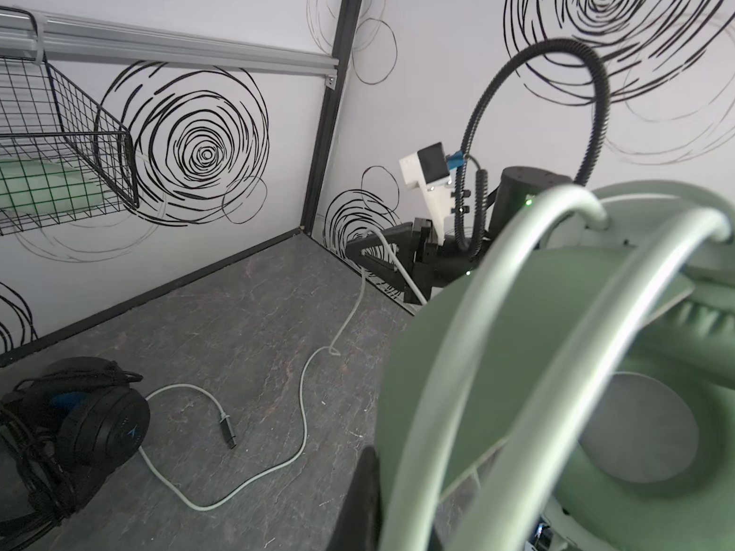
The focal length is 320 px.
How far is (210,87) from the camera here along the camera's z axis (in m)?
0.570

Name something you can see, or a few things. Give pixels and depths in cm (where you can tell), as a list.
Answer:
- pale cable (304, 424)
- dark plug (227, 431): 51.5 cm

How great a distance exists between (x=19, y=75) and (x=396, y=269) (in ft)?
1.515

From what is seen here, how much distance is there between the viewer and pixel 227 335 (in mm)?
643

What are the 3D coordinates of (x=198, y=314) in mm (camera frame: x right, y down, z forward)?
(-339, 75, 657)

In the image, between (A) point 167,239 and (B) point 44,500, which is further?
(A) point 167,239

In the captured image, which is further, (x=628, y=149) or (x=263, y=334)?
(x=263, y=334)

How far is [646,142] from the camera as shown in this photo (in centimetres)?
49.9

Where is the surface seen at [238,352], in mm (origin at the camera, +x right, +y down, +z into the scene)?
(-247, 139, 623)

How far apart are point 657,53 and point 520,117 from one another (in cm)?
19.9

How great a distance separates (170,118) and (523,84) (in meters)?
0.620

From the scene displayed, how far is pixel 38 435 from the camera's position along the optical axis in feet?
1.325

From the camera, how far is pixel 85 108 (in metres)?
0.444

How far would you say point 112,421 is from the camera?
0.407 m

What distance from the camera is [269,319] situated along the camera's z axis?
69.9 centimetres

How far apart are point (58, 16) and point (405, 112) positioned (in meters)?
0.550

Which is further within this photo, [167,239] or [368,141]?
[368,141]

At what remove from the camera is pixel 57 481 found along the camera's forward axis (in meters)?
0.379
